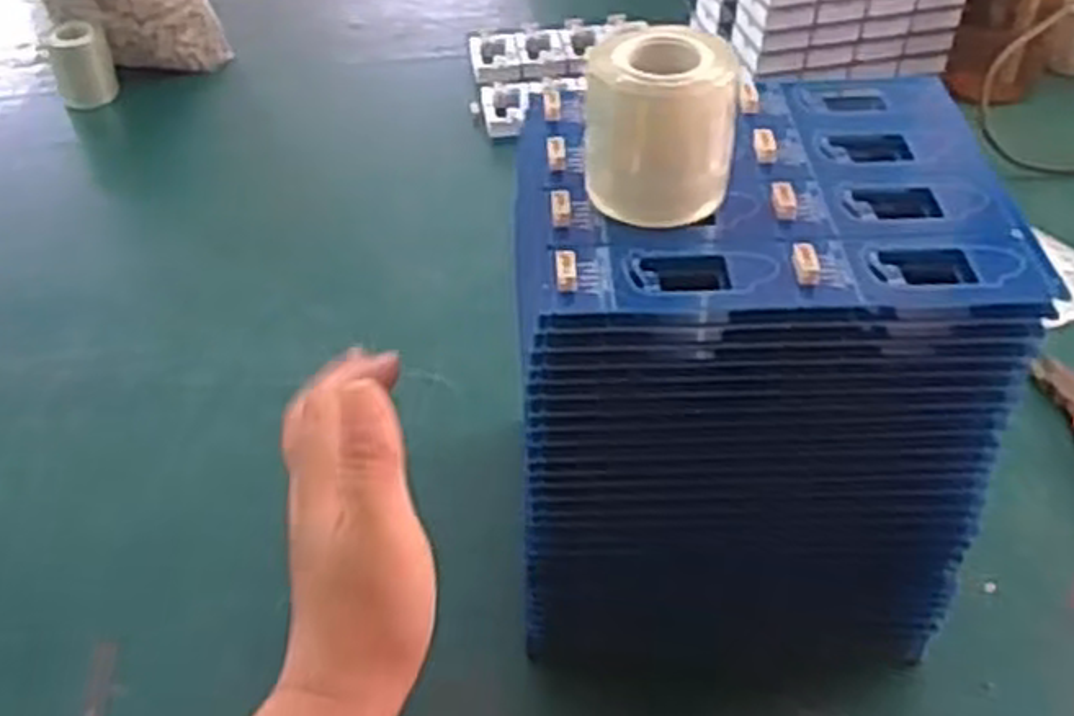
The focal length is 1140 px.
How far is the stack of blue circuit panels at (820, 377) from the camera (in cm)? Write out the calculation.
Edge pixels: (779, 79), (779, 675)
Physical size ≈ 28.2 cm
Size in pixels = 675 - 79 = 596 px
Depth = focal length · physical size / size in pixels = 1140 · 28.2 / 596 = 53.9 cm
